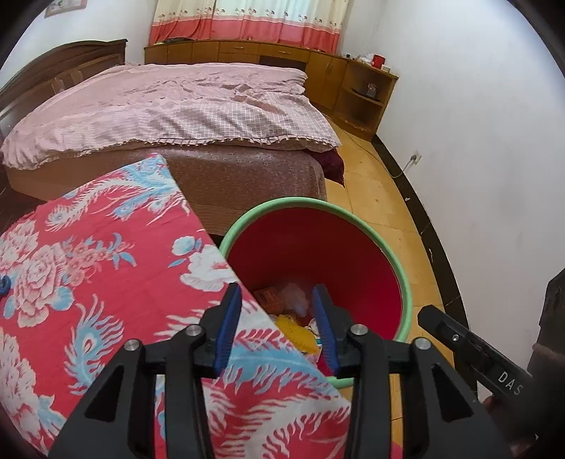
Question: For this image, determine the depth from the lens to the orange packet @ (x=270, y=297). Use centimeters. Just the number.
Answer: 41.6

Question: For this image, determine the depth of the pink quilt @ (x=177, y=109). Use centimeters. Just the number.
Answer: 54.1

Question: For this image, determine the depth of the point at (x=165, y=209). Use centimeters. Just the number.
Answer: 23.1

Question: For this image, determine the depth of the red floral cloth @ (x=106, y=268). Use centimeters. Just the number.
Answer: 16.7

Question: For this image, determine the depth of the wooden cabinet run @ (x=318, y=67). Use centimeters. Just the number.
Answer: 200.2

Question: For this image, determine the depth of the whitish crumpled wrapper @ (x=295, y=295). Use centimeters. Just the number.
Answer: 42.9

